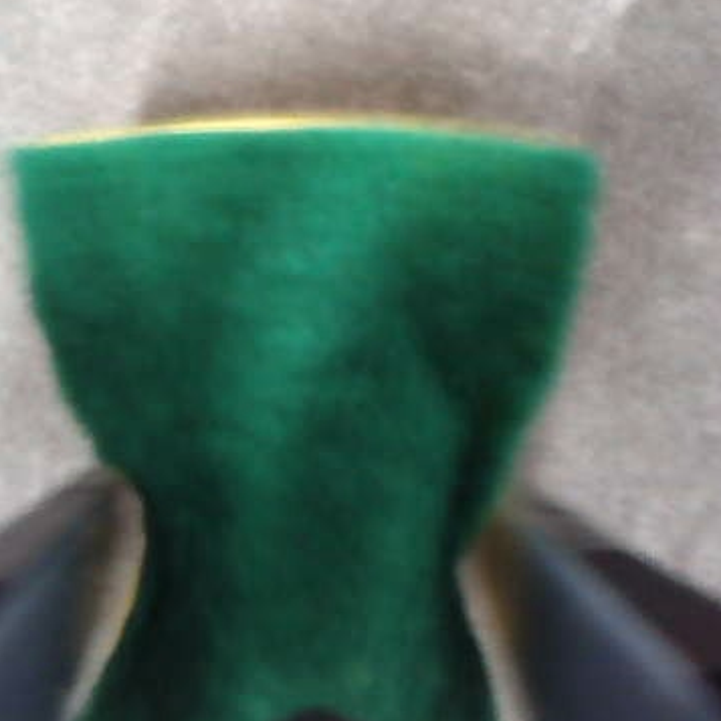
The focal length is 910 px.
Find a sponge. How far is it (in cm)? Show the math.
Pixel: (301, 316)
Edge pixels: (304, 120), (304, 713)
Apparent size = 713 - 120 = 593 px
Actual size ≈ 6.7 cm
Depth = focal length · actual size / apparent size = 910 · 6.7 / 593 = 10.3 cm
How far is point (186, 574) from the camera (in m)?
0.108
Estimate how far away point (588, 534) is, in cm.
10.5
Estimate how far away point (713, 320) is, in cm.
13.1
